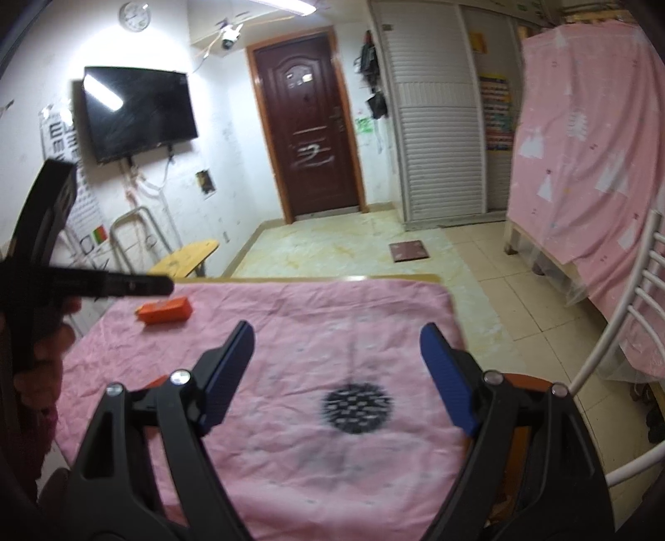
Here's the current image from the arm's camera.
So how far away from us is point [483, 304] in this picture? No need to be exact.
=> 122 centimeters
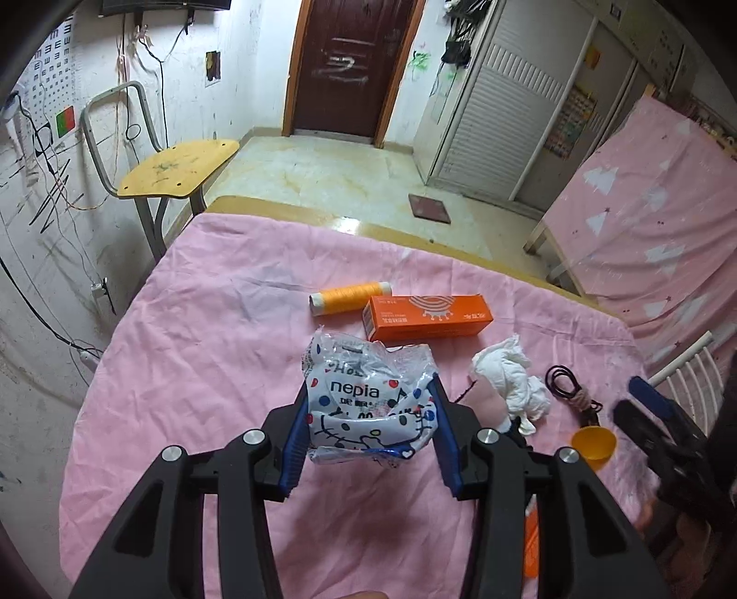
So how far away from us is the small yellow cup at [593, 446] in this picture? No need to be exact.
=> 16 centimeters
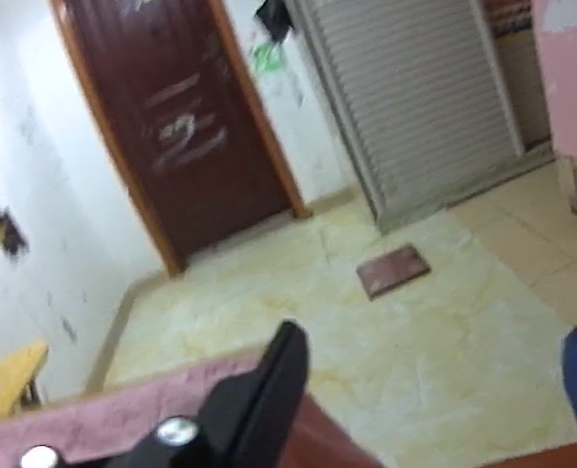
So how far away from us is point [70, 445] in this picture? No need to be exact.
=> 38 centimeters
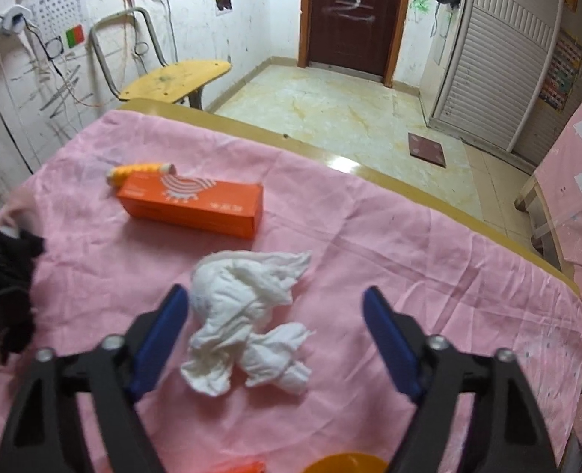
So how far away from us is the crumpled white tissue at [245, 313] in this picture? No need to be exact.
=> 11 centimeters
